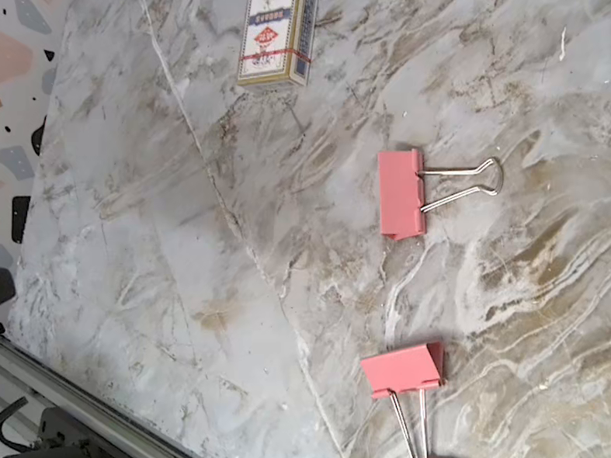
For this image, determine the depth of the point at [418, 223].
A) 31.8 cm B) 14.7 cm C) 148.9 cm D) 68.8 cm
A) 31.8 cm

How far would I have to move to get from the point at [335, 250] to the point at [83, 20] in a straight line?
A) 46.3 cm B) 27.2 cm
A) 46.3 cm

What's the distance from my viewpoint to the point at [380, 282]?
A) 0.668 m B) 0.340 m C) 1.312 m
B) 0.340 m

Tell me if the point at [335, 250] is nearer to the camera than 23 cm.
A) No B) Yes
A) No

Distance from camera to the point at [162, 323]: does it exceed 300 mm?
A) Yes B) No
A) Yes

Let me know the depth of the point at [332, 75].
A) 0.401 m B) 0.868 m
A) 0.401 m

